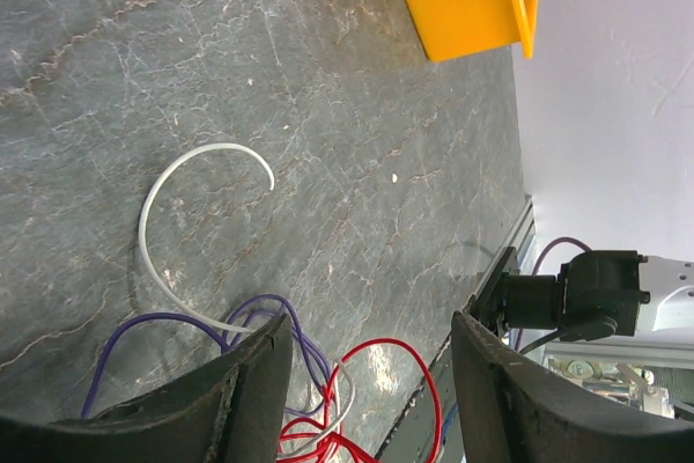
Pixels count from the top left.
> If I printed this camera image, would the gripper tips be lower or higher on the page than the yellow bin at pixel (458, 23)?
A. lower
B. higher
A
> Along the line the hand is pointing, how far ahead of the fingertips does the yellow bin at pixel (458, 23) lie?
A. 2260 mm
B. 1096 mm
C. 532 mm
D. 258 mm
D
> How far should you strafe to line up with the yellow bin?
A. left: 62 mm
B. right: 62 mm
B
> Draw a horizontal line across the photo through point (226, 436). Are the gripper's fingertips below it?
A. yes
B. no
B
